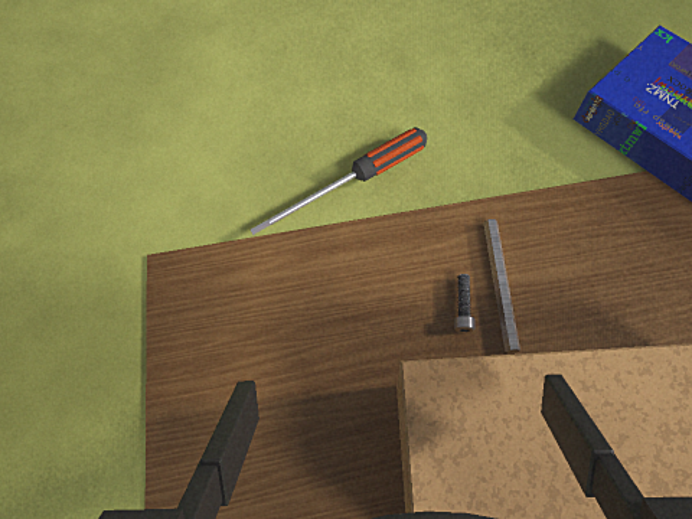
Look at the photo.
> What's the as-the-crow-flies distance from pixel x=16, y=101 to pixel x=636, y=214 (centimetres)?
35.2 cm or so.
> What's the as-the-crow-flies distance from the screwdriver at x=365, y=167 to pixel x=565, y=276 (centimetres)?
11.3 cm or so.
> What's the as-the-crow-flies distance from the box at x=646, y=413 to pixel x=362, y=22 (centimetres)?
26.7 cm or so.
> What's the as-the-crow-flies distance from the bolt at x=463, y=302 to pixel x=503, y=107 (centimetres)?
12.5 cm or so.
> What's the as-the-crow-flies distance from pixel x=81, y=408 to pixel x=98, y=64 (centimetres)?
20.5 cm or so.
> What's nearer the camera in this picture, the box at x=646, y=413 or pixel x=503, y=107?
the box at x=646, y=413
